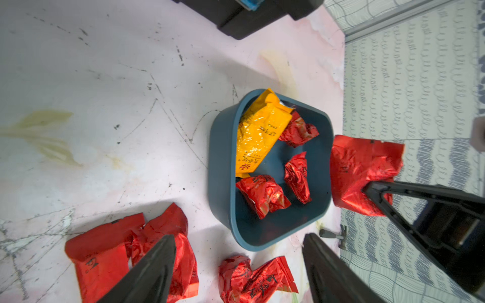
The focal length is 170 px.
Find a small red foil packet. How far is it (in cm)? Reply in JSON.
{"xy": [295, 167], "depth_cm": 29.9}
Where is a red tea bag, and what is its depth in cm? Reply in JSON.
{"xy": [248, 291], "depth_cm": 24.9}
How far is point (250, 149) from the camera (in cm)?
20.4
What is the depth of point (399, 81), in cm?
49.7
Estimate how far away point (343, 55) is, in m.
0.53
